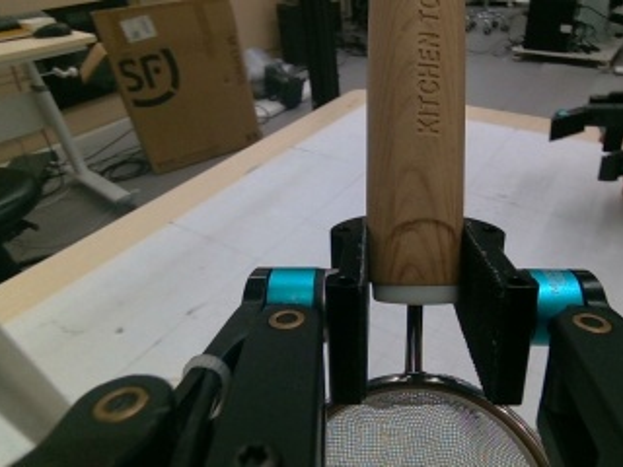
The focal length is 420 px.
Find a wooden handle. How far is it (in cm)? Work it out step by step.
Location: (415, 26)
Edges: (369, 151), (463, 152)
Span in the image = sqrt((463 - 369)^2 + (152 - 151)^2) = 94 px
Actual span: about 1.9 cm
Depth = focal length * actual span / span in the image = 420 * 1.9 / 94 = 8.5 cm
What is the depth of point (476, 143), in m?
0.578
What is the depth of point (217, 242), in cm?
42.2
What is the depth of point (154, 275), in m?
0.383
